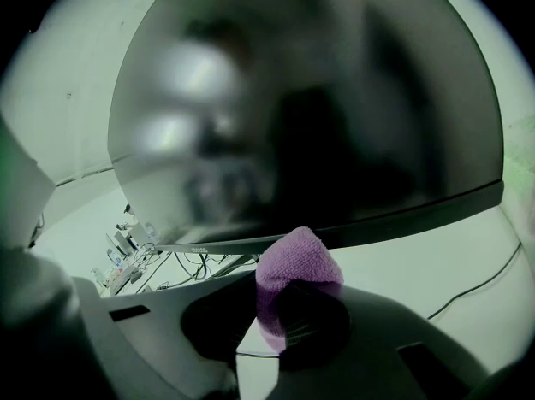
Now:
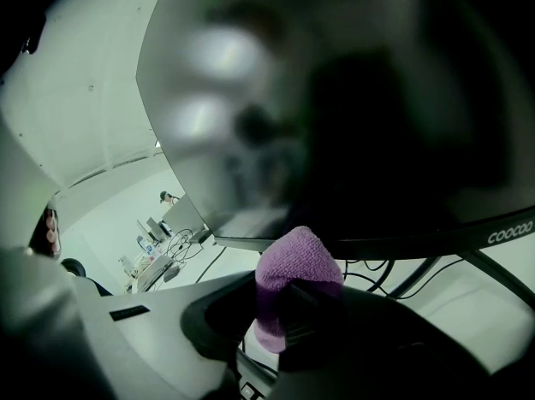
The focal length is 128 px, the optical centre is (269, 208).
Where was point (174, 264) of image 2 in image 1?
[138, 271]
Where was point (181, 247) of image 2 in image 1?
[145, 258]
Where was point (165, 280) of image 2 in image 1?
[131, 283]
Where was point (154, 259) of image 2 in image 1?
[123, 270]
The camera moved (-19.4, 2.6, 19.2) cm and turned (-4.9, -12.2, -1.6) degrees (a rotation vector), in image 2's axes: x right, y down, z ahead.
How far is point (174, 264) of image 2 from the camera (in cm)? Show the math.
Same point in image 1: (138, 271)
Lens distortion: too large to triangulate
Depth by eye ≈ 55.0 cm
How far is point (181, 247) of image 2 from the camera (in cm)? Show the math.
Same point in image 1: (145, 258)
Lens distortion: too large to triangulate
Depth by eye ≈ 74.5 cm
